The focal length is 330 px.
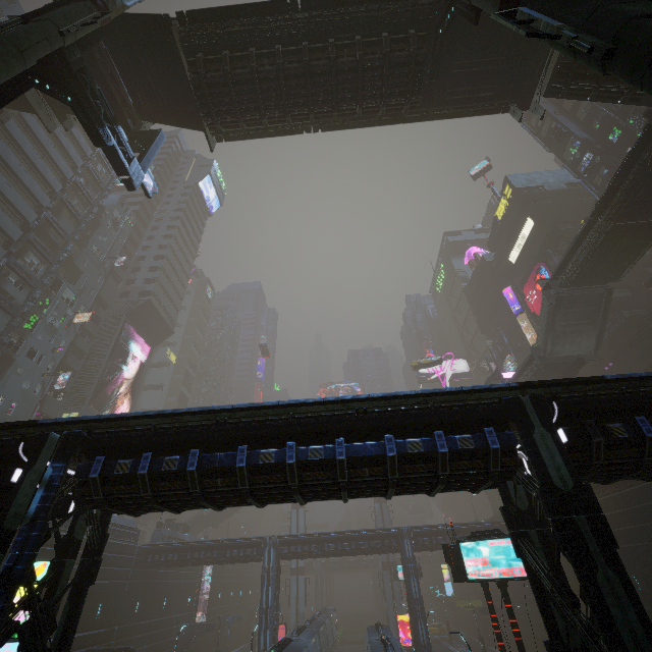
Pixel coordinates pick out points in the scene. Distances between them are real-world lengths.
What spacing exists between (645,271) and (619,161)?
1343 centimetres

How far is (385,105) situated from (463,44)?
15.0 feet

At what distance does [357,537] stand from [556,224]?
45.7m

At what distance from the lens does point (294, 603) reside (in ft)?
157

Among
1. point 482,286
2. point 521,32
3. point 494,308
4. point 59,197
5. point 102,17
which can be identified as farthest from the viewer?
point 482,286

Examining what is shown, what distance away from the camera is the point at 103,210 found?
4997cm

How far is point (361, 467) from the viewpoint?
354 inches

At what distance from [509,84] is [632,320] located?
88.6 ft

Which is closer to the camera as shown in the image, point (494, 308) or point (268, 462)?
point (268, 462)

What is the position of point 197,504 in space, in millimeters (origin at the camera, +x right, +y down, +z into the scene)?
(-3830, 5313, 9688)

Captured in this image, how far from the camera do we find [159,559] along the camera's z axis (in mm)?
33219

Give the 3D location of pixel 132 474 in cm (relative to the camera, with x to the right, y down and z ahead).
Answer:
(-533, 409, 900)

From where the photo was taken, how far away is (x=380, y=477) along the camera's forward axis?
880 cm

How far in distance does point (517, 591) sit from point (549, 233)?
140 ft

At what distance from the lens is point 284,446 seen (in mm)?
9344

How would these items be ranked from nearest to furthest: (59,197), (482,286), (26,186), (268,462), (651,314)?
1. (268,462)
2. (651,314)
3. (26,186)
4. (59,197)
5. (482,286)

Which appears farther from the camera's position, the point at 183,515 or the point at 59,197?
the point at 183,515

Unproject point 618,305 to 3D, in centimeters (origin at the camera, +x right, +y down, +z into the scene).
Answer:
(3074, -219, 3422)

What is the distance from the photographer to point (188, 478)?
8.72m

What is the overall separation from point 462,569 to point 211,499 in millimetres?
13204

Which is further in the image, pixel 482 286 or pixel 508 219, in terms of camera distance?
pixel 482 286

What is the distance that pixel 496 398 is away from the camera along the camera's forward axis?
9.53 m

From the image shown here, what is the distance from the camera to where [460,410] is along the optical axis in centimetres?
898
